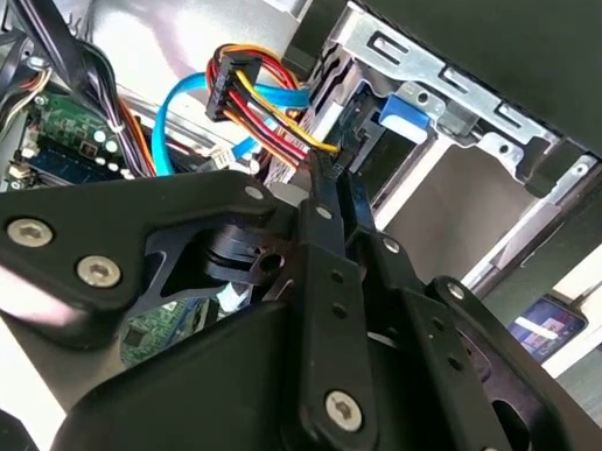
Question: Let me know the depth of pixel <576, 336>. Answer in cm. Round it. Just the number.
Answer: 42

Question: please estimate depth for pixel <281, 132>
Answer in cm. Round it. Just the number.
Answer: 16

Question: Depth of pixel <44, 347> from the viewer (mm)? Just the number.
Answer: 67

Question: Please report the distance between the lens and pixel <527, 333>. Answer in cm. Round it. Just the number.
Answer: 41

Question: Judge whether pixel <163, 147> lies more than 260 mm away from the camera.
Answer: no

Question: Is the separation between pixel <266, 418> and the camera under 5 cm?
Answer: no

